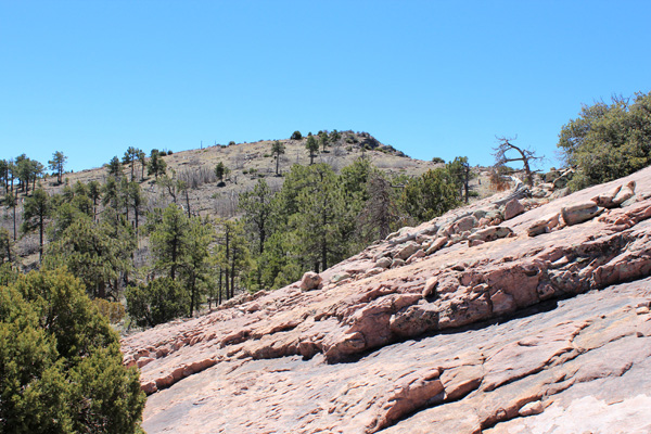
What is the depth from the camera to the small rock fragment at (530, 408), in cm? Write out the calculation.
Edge pixels: (517, 412), (544, 406)
Actual size across the view: about 35.9 cm
Size in pixels = sqrt((544 - 517)^2 + (412 - 406)^2) = 28 px
Focal length: about 450 px
Distance from the camera = focal length * actual size / size in pixels = 450 * 35.9 / 28 = 577.0 cm
